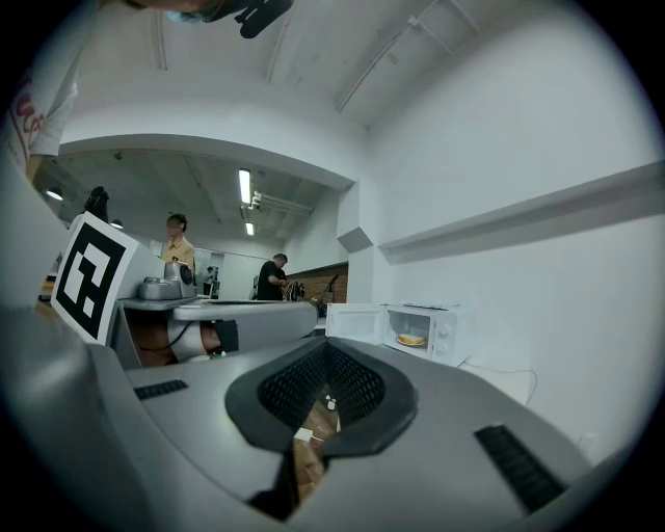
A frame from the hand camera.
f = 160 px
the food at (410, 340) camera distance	0.73 meters
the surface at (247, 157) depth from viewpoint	1.16 meters
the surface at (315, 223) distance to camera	3.22 meters
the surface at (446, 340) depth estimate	0.52 meters
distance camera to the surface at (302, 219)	4.30 meters
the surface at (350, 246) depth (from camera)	1.61 meters
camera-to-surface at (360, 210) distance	1.34 meters
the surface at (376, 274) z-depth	1.30 meters
